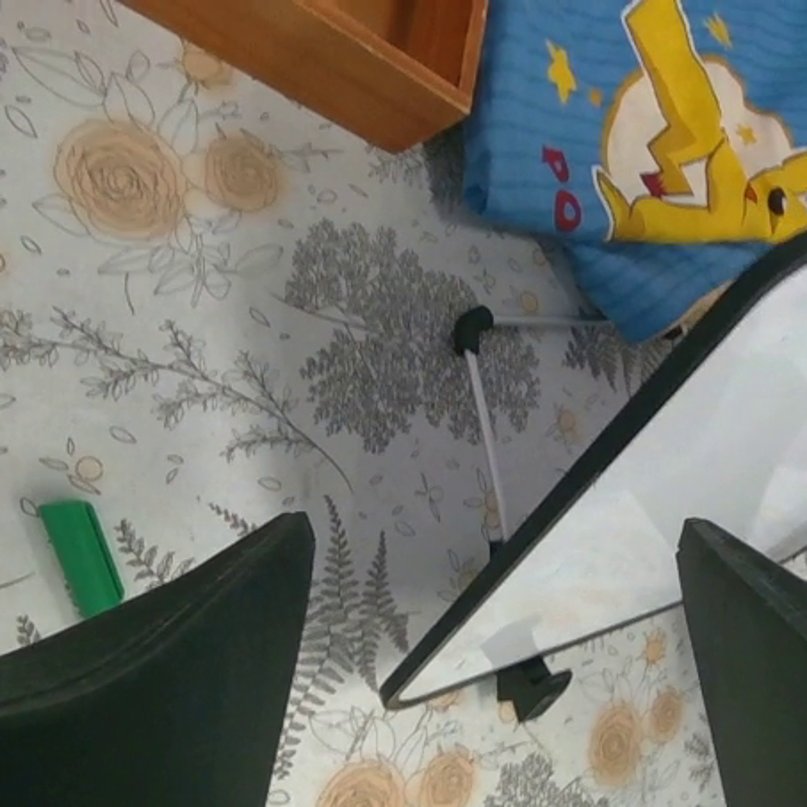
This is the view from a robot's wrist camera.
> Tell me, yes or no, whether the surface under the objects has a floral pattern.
Yes, it does.
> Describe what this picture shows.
A gripper's dark jaws reach over a floral-patterned surface holding a tilted white board with a black edge, a small green block, a wooden box and a blue cloth with a yellow cartoon character.
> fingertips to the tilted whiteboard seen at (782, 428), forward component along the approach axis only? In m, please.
About 0.066 m, forward only.
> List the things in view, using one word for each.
Board, block, box, cloth, gripper
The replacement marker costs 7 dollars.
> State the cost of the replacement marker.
7 dollars
